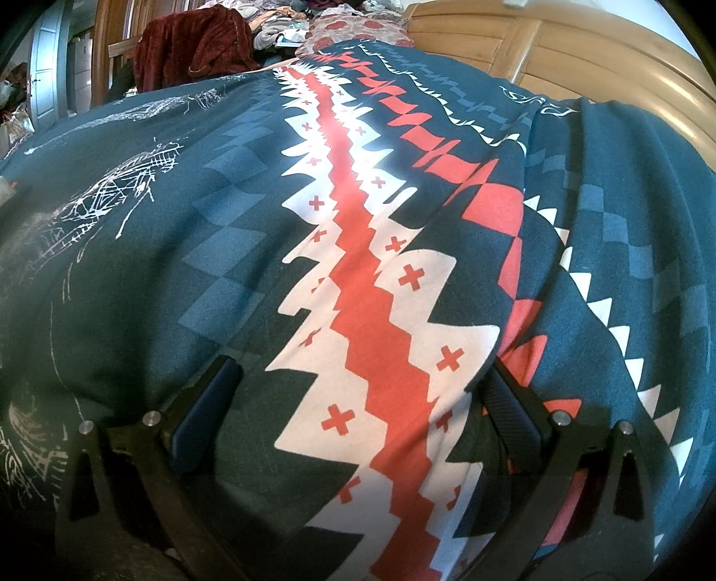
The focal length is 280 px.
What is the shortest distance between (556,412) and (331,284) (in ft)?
0.341

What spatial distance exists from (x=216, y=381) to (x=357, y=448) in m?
0.053

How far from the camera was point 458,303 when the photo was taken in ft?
0.318

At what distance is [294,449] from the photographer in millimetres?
76

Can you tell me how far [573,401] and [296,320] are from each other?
119mm

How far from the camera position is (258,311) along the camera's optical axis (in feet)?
0.392

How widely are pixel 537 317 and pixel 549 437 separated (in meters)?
0.056

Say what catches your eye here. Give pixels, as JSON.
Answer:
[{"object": "red-and-white zigzag band", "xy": [372, 313]}, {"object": "teal garment", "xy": [251, 277]}]

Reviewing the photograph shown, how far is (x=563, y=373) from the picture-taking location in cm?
8.0

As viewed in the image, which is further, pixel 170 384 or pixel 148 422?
pixel 170 384

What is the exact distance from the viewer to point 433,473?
73mm

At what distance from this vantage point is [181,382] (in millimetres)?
94

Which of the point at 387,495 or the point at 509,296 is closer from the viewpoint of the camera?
the point at 387,495

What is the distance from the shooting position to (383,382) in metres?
0.088

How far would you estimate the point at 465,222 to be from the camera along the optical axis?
0.376ft

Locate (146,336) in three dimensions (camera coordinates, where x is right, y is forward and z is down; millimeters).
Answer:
(-92, 96, 21)

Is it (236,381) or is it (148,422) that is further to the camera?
(236,381)

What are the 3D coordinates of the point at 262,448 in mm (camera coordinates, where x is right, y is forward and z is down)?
(-29, 76, 52)
